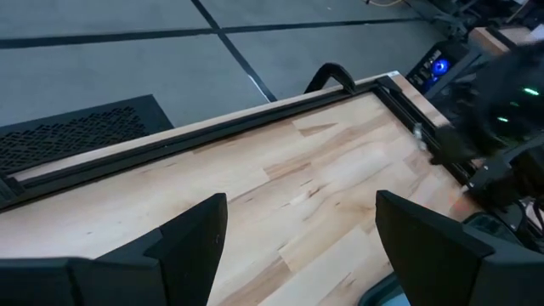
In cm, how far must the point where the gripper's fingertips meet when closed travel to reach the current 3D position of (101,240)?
29.8

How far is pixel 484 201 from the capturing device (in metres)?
0.598

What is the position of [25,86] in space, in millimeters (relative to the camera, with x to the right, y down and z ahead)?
(-1267, -355, 1387)

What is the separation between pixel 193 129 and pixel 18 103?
56.56 inches

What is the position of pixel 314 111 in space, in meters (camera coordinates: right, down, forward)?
(0.084, -0.095, 0.590)

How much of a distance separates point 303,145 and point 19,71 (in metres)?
1.706

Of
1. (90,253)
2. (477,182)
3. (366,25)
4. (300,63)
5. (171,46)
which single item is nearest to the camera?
(90,253)

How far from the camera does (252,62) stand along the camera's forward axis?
2304 mm

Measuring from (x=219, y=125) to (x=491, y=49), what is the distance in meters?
1.916

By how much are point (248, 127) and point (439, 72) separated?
104.82 inches

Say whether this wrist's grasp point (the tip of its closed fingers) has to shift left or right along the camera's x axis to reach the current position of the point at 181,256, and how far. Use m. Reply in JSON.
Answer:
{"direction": "left", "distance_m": 0.033}

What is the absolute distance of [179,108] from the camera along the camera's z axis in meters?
1.703

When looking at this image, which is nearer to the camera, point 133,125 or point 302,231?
point 302,231

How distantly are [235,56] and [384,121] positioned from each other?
1.843 meters

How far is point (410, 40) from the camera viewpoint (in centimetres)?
414.5

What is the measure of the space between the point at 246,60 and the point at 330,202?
2.046 m

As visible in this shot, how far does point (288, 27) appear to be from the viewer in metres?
2.929

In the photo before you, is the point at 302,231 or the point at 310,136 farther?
the point at 310,136

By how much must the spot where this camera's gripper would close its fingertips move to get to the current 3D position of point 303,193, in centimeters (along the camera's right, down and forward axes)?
(3.6, 4.2, 34.3)

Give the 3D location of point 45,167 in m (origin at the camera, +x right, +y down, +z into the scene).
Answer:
(-0.272, 0.014, 0.323)

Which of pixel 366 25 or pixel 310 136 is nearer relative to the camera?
pixel 310 136

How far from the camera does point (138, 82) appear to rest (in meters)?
1.694

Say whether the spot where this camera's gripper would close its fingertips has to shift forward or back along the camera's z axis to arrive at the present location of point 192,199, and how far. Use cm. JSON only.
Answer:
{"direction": "forward", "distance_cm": 26.7}

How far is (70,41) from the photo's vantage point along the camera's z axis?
1665 mm

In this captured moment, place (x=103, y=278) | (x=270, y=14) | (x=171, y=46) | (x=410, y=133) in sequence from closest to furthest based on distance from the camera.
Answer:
(x=103, y=278)
(x=410, y=133)
(x=171, y=46)
(x=270, y=14)

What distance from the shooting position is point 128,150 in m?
0.377

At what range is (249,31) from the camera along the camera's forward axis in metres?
2.600
